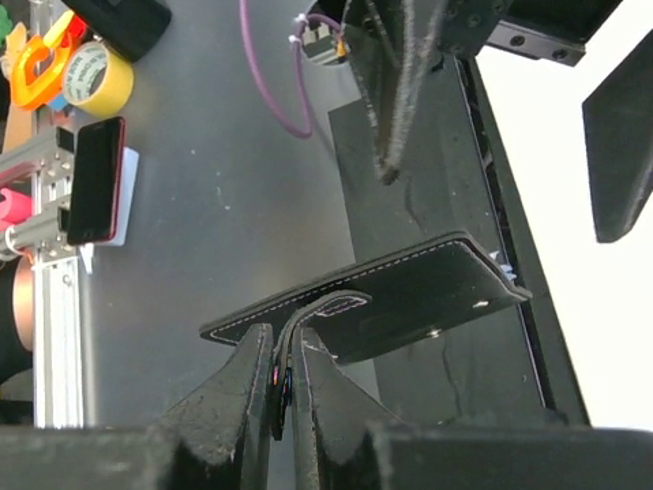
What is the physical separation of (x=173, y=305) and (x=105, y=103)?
288 mm

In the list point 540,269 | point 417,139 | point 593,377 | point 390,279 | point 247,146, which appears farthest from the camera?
point 247,146

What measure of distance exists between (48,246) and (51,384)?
180 millimetres

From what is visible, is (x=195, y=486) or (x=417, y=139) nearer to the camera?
(x=195, y=486)

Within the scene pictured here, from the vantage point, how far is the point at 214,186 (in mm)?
611

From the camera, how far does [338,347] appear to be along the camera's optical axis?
203 millimetres

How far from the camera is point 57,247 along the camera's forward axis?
2.221 feet

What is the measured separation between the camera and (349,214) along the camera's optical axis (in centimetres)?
53.1

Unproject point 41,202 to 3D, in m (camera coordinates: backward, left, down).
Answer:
(-0.736, 0.404, -0.060)

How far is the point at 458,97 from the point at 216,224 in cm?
28.5

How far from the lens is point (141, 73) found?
0.70 meters

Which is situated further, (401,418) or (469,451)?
(401,418)

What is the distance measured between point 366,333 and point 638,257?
317mm

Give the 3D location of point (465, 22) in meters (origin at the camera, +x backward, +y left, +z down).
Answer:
(-0.219, -0.055, -0.088)

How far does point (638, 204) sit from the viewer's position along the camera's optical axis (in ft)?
0.63

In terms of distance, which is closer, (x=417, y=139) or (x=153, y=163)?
(x=417, y=139)

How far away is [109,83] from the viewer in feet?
2.20

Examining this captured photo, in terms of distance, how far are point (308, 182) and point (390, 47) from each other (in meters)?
0.37

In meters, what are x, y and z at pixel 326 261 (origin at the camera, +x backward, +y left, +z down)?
(-0.531, 0.001, 0.016)

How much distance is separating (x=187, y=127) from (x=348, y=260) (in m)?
0.28

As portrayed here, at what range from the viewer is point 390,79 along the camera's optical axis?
0.19 meters

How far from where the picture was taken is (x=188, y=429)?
74mm

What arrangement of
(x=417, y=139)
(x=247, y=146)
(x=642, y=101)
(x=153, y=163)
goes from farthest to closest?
(x=153, y=163), (x=247, y=146), (x=417, y=139), (x=642, y=101)
